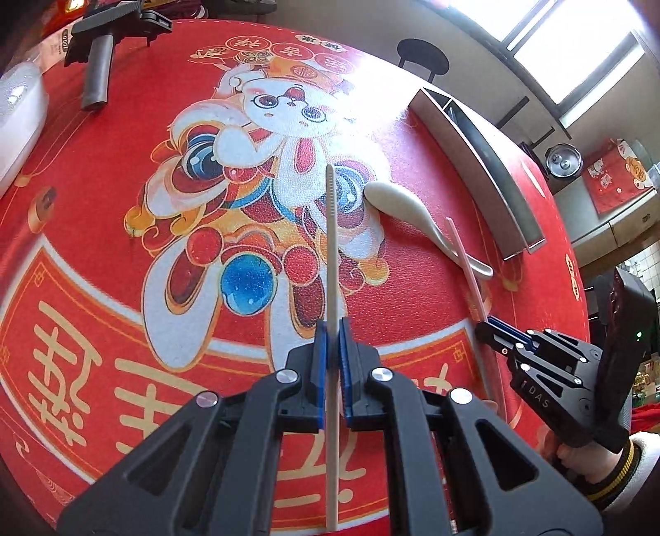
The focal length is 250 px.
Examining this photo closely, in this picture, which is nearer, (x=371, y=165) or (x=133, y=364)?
(x=133, y=364)

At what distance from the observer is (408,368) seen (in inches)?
6.60

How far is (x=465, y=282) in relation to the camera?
22.1cm

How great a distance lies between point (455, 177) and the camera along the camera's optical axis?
28.9 centimetres

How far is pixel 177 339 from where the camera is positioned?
0.12 meters

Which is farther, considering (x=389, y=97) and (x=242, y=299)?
(x=389, y=97)

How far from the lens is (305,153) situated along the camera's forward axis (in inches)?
8.24

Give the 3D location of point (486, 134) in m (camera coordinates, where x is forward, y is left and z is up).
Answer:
(0.437, -0.353, 0.293)

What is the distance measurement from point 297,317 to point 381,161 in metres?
0.18

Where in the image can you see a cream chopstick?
(331, 248)

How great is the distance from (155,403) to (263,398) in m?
0.10

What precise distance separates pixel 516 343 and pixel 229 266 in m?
0.23

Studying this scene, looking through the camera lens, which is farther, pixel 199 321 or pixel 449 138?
pixel 449 138

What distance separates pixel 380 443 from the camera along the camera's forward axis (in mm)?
139

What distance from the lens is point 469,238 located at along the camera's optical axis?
25.0 cm

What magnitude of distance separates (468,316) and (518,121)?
1624 mm

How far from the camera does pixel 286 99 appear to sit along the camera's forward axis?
0.766 feet

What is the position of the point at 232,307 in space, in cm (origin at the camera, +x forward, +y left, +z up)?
(14.3, 5.8, -2.6)
